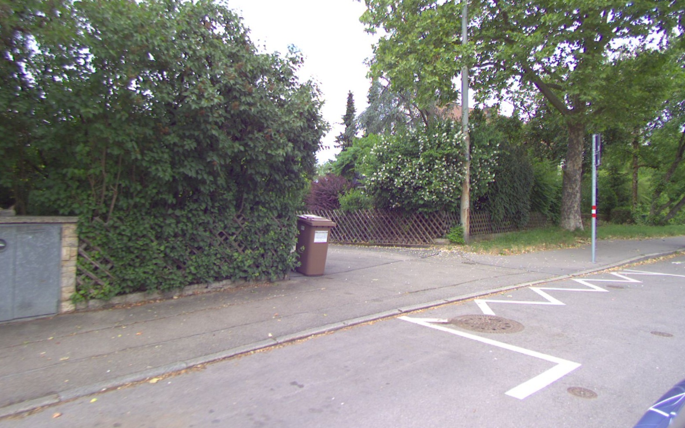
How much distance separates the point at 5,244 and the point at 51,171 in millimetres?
1023

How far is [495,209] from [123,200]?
12.3 metres

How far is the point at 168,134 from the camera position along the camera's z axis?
5.42 metres

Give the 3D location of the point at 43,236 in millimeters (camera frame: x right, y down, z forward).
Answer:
(-3470, 262, 4879)

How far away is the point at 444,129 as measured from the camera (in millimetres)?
12377

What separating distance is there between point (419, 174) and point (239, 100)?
7.43 meters

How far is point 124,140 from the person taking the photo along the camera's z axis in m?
4.99

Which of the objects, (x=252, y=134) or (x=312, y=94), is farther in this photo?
(x=312, y=94)

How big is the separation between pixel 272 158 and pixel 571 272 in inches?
256

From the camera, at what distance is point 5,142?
4921 millimetres

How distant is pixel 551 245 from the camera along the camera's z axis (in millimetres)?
12705

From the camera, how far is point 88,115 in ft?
14.9

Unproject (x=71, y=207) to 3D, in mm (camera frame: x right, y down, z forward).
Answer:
(-3350, -75, 5210)

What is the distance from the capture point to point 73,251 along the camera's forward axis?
513cm

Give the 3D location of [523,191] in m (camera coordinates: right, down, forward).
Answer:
(6.62, -0.82, 16.60)

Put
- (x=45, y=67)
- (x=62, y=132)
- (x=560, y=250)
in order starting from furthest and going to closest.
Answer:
(x=560, y=250) → (x=45, y=67) → (x=62, y=132)

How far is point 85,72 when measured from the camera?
439 cm

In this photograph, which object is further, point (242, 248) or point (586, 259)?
point (586, 259)

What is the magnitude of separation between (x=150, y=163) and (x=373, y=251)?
23.8 feet

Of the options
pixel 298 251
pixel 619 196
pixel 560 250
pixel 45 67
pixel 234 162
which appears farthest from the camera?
pixel 619 196

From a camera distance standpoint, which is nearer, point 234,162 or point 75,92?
point 75,92

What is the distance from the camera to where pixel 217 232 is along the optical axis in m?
6.47

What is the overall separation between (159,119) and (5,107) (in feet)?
5.90
